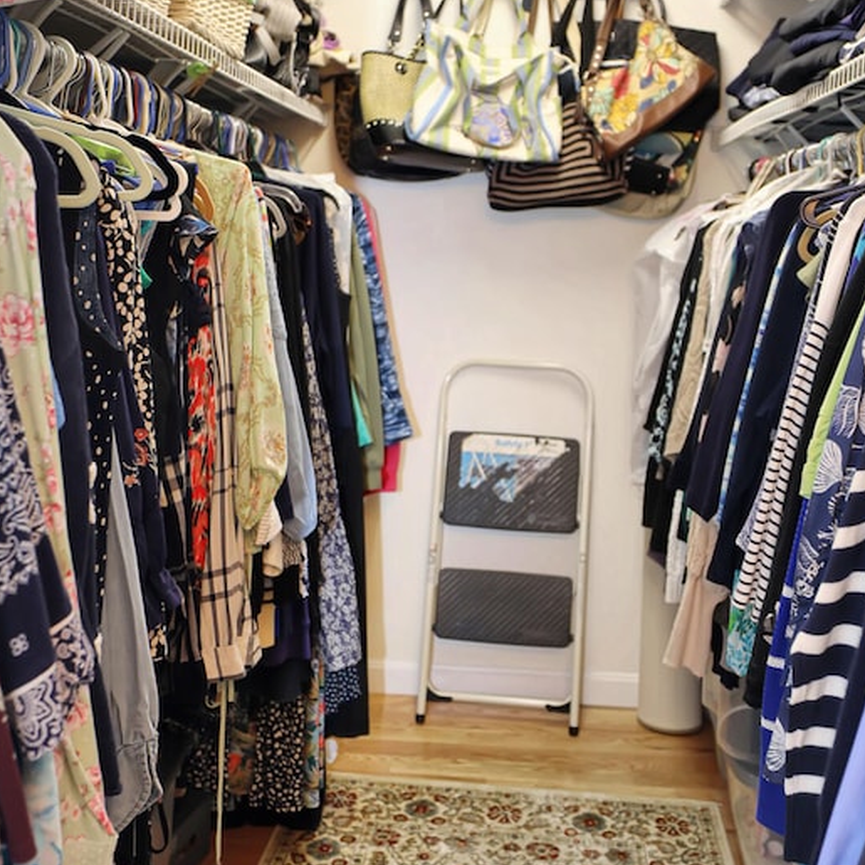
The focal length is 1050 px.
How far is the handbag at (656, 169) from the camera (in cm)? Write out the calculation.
Endpoints: (613, 212), (701, 134)
Real size ≈ 33.2 cm
Size in pixels = √((701 - 613)² + (212 - 134)²) = 118 px
Depth = focal length · real size / size in pixels = 1050 · 33.2 / 118 = 295.4 cm
